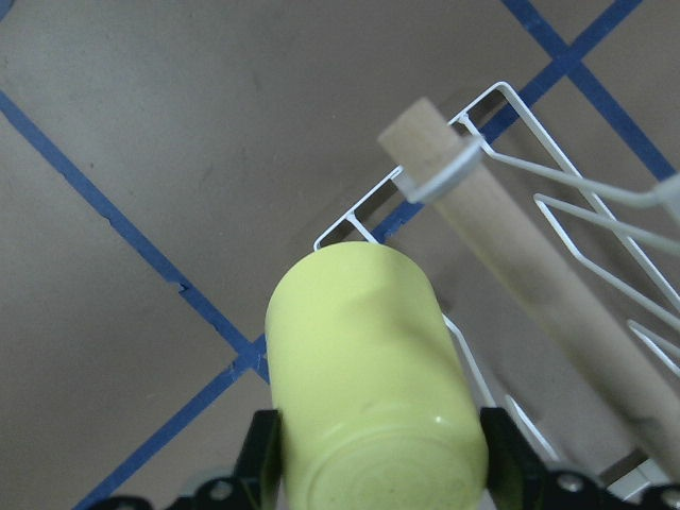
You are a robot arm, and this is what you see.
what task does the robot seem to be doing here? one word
Grasping
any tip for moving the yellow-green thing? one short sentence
Lift it clear of the white wire rack before moving it sideways.
Estimate the distance between the camera and the point at (644, 103).
about 25.6cm
What distance separates the wooden dowel at (510, 256) from the point at (644, 103)?
about 21.1cm
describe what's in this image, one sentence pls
A gripper's black fingers are around a rounded yellow-green object, next to a white wire rack with a wooden rod, above a brownish-gray surface marked with blue tape lines.
Does the point at (239, 277) appear closer to the camera than the wooden dowel at (510, 256) in this picture? Yes or no?
no
